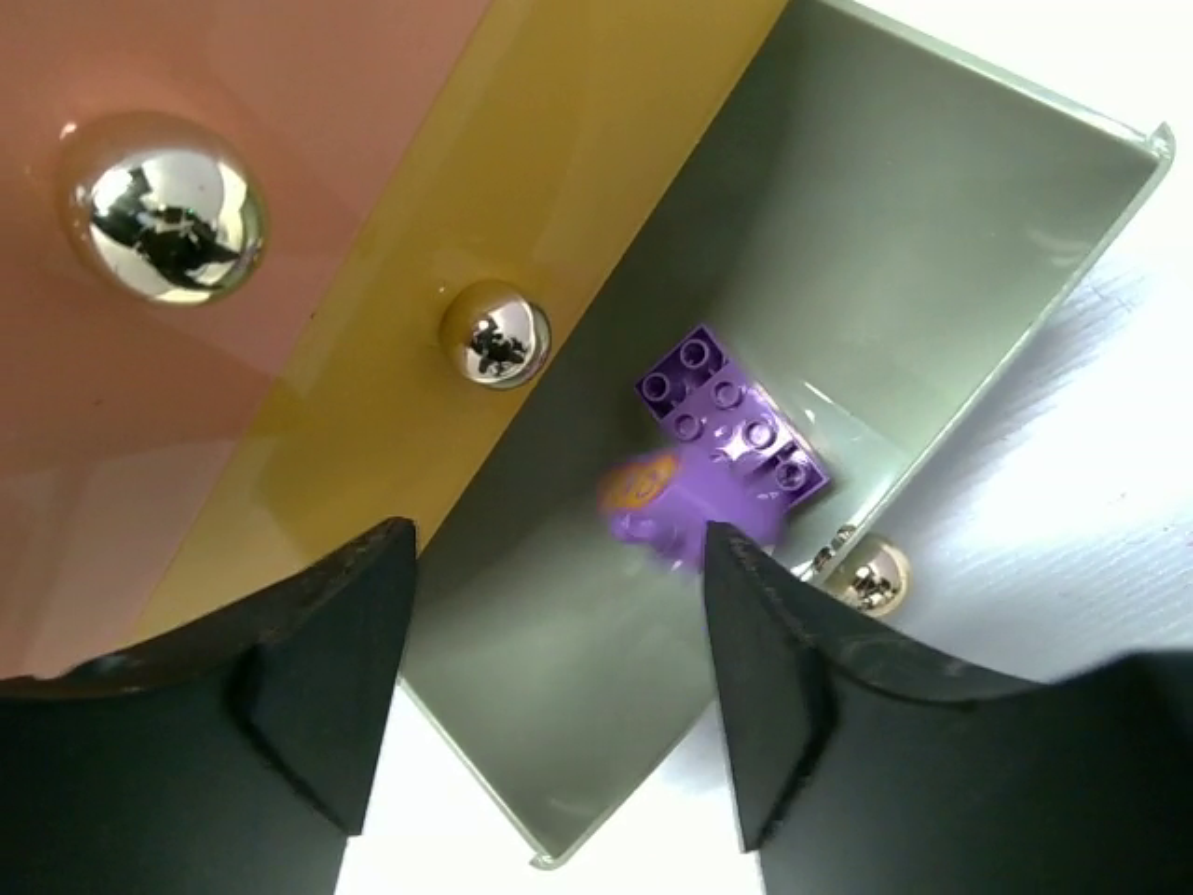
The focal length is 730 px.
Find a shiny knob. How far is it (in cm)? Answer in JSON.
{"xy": [163, 209], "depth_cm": 8.5}
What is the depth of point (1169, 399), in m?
0.21
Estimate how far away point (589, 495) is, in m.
0.26
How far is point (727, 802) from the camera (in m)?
0.26
